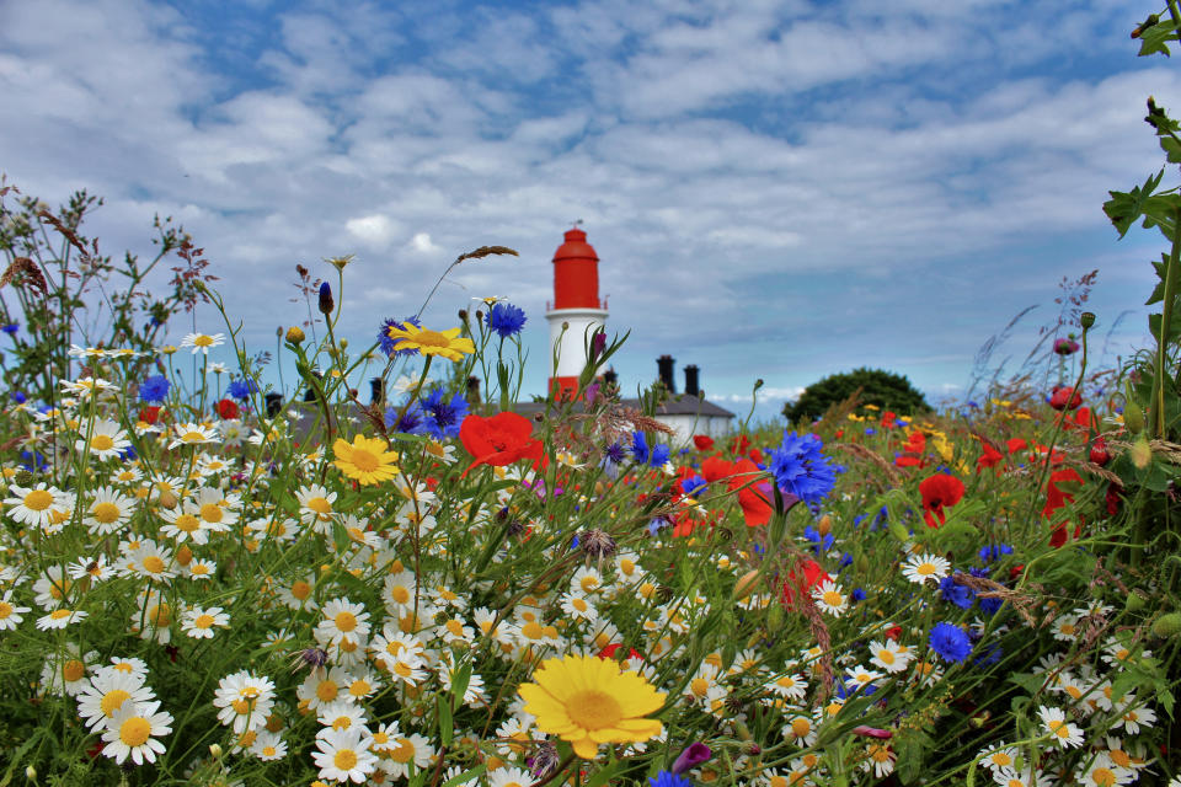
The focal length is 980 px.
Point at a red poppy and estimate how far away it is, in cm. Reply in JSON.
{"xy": [498, 439], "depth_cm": 78.3}
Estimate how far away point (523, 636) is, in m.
0.793
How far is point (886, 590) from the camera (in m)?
0.920
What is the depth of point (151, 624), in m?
0.774
